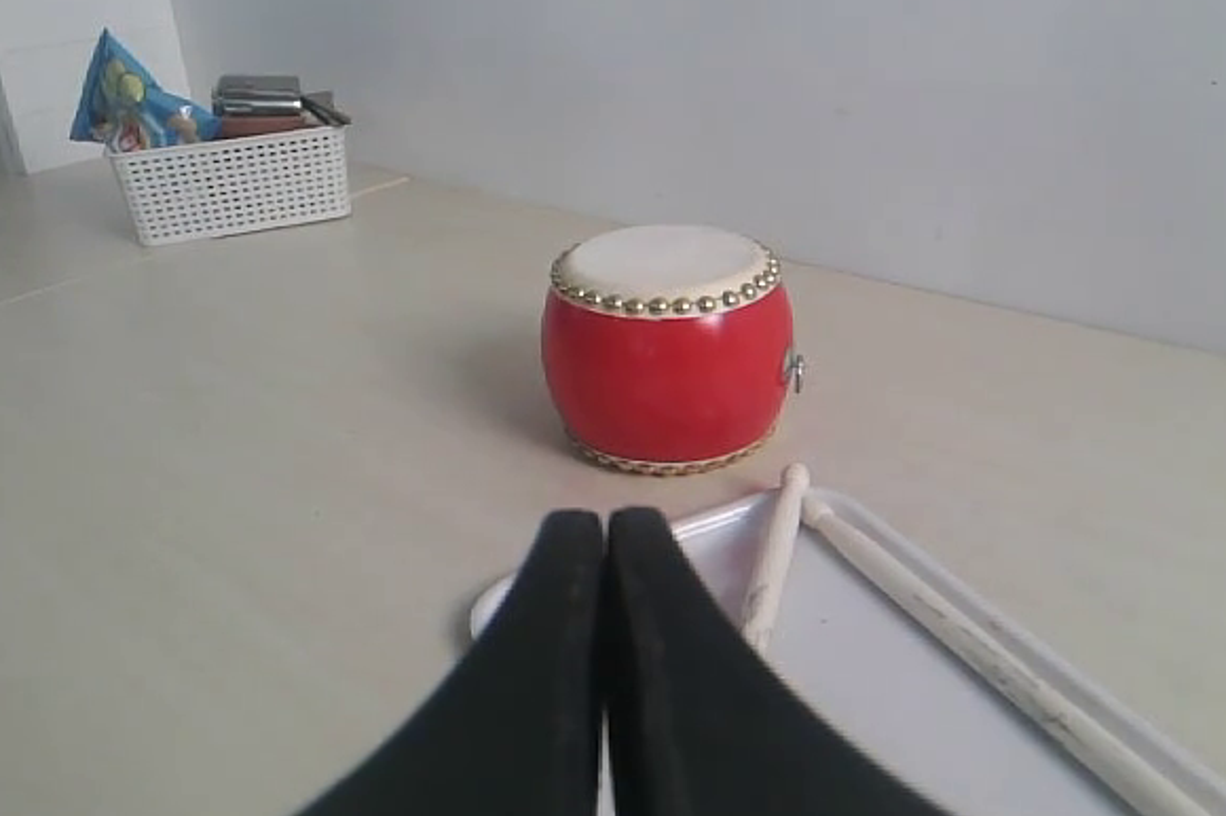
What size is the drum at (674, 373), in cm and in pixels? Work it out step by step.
Actual size ≈ 14.3 cm
Opposite edges: (650, 226), (691, 472)
Size in the image = √((691 − 650)² + (472 − 226)²) = 249 px
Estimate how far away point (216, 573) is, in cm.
50.3
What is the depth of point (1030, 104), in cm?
66.9
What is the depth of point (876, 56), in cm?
73.0
